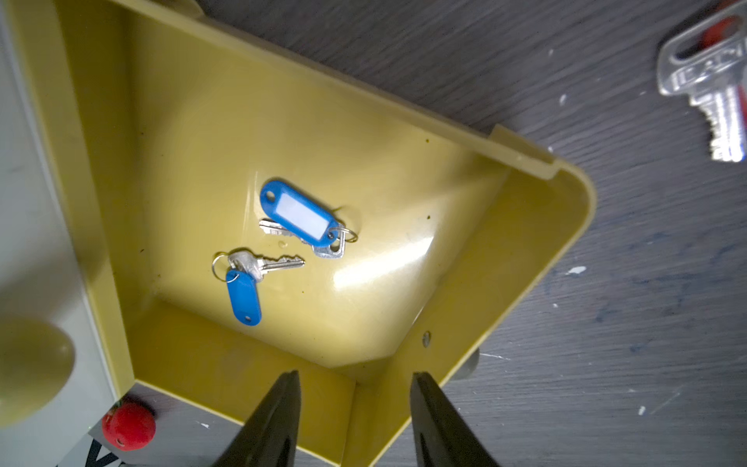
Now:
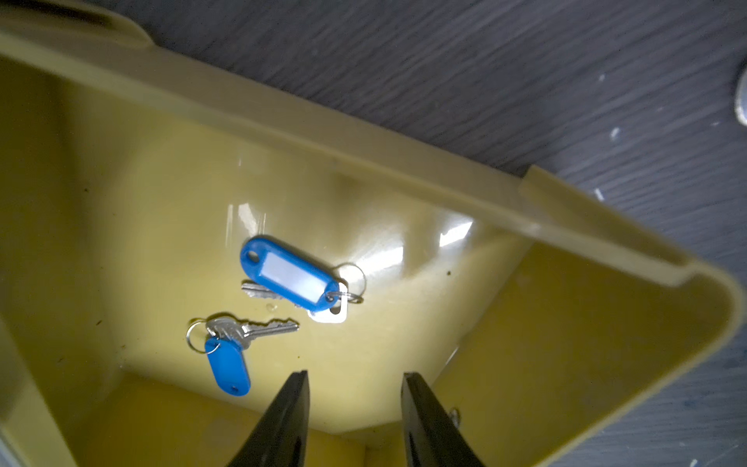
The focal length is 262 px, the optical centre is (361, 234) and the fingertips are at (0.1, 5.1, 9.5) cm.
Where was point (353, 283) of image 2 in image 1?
[350, 224]
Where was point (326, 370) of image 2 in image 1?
[325, 304]
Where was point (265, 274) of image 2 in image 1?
[279, 213]
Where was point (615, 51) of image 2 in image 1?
[560, 30]
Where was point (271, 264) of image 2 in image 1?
[284, 203]
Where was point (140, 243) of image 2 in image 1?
[180, 181]
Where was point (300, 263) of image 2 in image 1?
[308, 203]
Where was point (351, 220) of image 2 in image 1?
[349, 162]
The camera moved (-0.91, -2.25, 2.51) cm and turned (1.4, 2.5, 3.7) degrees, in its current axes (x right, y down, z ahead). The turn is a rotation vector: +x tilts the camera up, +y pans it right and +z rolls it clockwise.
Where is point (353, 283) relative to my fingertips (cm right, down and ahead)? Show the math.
Match in image 1: (350, 224)
Lens distortion: small, but non-square pixels can throw off triangulation
Estimated depth ≈ 12.3 cm
Right of the camera ≈ -0.4 cm
Down from the camera ≈ 2.1 cm
From the fingertips = (right, down, depth) - fingertips = (-0.4, 2.1, 12.3) - (0.1, 5.1, 9.5) = (-0.5, -3.0, 2.8) cm
Between the fingers? no
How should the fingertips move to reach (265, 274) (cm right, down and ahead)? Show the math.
Match in image 1: (279, 213)
Lens distortion: small, but non-square pixels can throw off triangulation
Estimated depth ≈ 12.4 cm
Right of the camera = (x - centre x) · depth / focal length = (265 - 361) · 12.4 / 262 = -4.5 cm
Down from the camera = (y - centre y) · depth / focal length = (274 - 234) · 12.4 / 262 = 1.9 cm
From the fingertips = (right, down, depth) - fingertips = (-4.5, 1.9, 12.4) - (0.1, 5.1, 9.5) = (-4.6, -3.2, 2.9) cm
Between the fingers? no
